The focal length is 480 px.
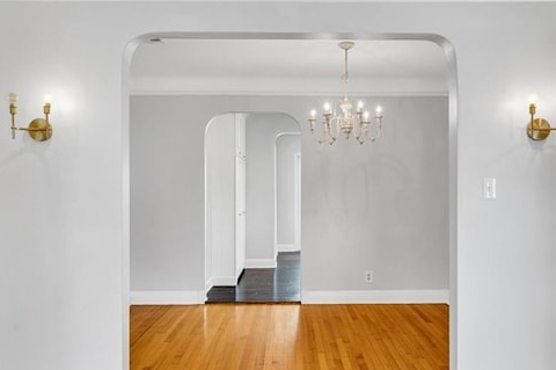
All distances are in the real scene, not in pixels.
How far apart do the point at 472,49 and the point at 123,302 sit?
2.56 metres

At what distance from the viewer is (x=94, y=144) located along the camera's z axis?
287 cm

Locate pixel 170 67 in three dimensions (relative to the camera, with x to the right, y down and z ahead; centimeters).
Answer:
(-115, -126, 527)

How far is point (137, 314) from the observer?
5334mm

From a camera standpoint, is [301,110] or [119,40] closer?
[119,40]

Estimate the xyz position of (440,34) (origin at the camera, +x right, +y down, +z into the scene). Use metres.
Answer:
(0.97, -0.89, 2.85)

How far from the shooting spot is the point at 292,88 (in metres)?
5.71

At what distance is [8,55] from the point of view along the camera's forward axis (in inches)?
114

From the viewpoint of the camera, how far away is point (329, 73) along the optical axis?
540cm

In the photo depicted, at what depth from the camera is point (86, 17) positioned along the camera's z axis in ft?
9.47

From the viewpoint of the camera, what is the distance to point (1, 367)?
2825 mm

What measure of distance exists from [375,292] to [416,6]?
375 cm

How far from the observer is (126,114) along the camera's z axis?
297 centimetres

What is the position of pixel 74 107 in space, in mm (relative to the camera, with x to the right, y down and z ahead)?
(-1188, -453, 2873)

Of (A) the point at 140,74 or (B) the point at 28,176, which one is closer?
(B) the point at 28,176

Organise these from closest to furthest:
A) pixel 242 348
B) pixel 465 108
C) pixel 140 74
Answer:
pixel 465 108
pixel 242 348
pixel 140 74

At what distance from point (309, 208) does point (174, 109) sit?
200cm

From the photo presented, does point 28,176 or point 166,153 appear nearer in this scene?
point 28,176

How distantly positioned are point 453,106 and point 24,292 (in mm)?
2783

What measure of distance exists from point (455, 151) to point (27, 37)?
261cm

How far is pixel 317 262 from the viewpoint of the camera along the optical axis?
18.8 ft

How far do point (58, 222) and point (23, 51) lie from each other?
1.01 m

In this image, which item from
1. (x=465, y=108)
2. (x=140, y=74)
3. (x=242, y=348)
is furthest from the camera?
(x=140, y=74)
